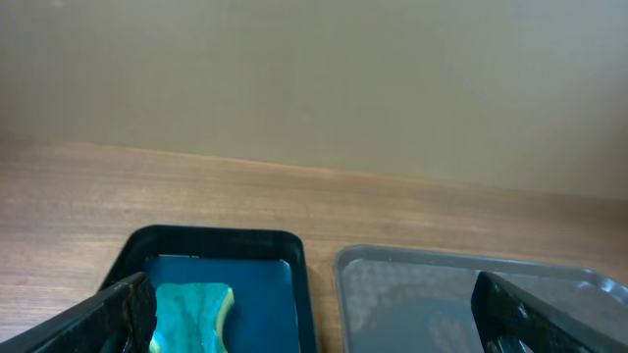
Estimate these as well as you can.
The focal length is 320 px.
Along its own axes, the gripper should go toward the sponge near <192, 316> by 0.105 meters to the left and 0.157 meters down.
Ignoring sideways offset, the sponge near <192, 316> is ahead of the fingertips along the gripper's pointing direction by 0.122 meters.
